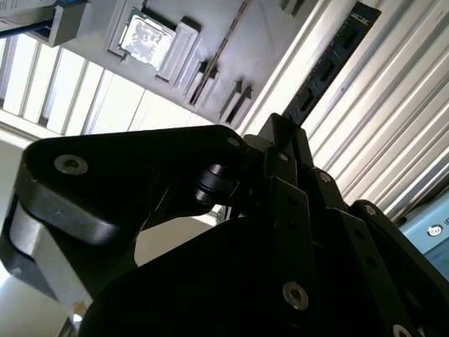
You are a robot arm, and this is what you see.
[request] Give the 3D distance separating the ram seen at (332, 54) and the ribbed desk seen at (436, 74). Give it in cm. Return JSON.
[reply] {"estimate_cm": 21.6}
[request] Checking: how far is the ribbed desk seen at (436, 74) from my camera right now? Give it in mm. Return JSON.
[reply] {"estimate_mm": 311}
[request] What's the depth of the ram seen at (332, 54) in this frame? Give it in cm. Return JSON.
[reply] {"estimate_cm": 14.3}
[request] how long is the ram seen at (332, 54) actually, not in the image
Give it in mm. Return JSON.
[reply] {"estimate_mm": 58}
